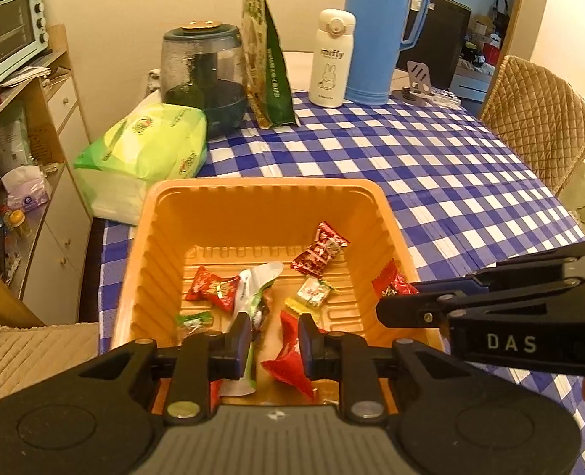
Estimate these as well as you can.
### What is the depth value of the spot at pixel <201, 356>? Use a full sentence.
Relative to the camera, the spot at pixel <201, 356> sits at a depth of 8.2 centimetres.

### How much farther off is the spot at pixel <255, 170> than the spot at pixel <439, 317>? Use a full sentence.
The depth of the spot at pixel <255, 170> exceeds that of the spot at pixel <439, 317> by 25.5 centimetres.

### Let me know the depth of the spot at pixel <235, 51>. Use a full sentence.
The camera is separated from the spot at pixel <235, 51> by 35.8 centimetres.

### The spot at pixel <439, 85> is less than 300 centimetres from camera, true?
Yes

